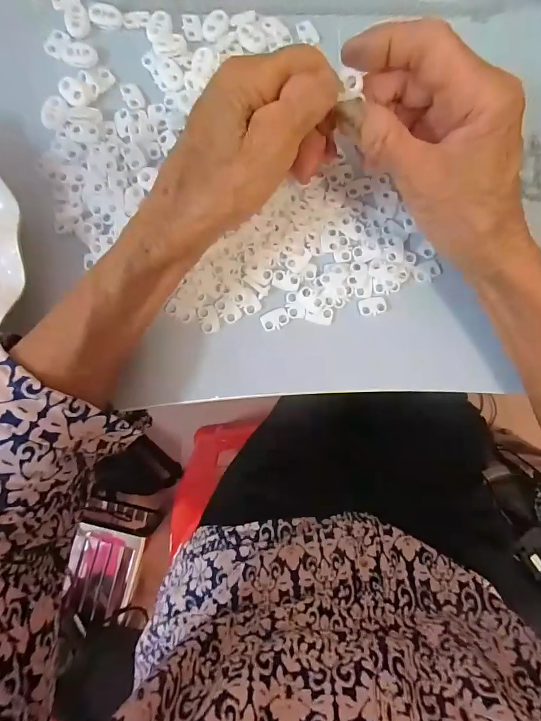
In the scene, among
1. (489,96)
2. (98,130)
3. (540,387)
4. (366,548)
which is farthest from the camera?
(366,548)

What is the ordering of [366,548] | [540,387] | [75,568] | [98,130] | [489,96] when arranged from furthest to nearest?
[75,568]
[366,548]
[98,130]
[540,387]
[489,96]

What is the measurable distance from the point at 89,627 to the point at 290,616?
667 mm

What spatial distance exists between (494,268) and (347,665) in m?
0.243

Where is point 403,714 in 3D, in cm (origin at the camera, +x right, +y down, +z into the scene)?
(7.1, 18.8, 21.3)

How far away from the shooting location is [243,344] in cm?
25.4

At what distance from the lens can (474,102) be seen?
6.79 inches

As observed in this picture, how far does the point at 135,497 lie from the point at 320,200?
3.132ft

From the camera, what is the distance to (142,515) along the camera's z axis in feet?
3.256

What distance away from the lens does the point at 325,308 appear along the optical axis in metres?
0.253

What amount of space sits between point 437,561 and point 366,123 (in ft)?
1.103

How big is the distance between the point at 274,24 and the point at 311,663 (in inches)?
16.51

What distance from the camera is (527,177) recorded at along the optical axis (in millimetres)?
258

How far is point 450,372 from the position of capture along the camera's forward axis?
264mm

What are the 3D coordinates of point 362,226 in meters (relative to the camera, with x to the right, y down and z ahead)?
(0.063, -0.091, 0.255)

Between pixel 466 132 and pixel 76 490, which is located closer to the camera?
pixel 466 132

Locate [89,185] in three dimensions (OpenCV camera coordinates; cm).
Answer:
(-11.9, -11.5, 25.2)

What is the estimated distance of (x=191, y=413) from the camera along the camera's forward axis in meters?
0.990

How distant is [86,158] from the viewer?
9.88 inches

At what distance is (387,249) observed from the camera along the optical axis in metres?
0.254

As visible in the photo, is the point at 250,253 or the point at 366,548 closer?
the point at 250,253

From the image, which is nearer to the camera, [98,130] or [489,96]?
[489,96]
